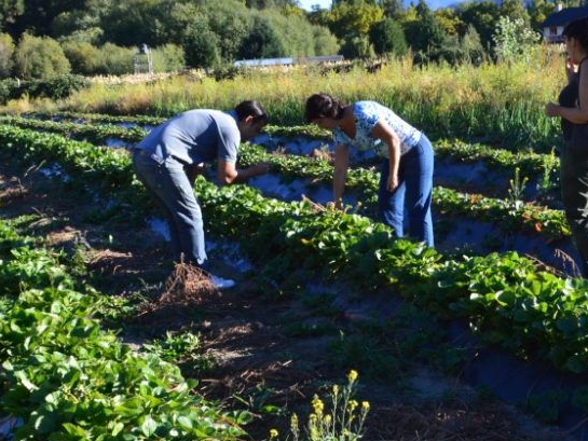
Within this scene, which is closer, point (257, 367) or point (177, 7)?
point (257, 367)

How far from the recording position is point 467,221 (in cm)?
811

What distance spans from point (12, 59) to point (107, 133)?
119 feet

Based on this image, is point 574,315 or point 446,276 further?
point 446,276

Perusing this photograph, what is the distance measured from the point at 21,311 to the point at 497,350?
8.24 feet

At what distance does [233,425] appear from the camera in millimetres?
4121

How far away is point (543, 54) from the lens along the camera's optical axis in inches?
628

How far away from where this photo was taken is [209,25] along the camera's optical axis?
5799cm

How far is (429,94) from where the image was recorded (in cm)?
1667

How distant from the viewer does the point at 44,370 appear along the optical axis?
13.8ft

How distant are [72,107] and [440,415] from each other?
34767 millimetres

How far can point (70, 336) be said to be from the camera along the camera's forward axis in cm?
480

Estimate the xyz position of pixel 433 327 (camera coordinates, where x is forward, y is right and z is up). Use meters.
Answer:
(5.29, 0.79, -0.61)

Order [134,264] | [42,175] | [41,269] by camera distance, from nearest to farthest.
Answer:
[41,269]
[134,264]
[42,175]

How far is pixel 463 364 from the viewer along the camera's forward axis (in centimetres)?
484

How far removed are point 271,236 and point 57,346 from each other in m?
2.97

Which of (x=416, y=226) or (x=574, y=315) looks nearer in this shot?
(x=574, y=315)

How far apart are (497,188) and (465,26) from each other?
55.5 metres

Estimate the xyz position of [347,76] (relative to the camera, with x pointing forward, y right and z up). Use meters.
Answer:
(22.21, 1.28, 3.42)

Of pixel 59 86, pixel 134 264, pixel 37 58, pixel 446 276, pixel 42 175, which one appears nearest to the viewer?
pixel 446 276

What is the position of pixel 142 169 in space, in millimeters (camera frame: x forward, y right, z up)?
(7058, -1084, 372)

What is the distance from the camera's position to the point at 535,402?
4213 mm

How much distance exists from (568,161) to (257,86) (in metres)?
19.9
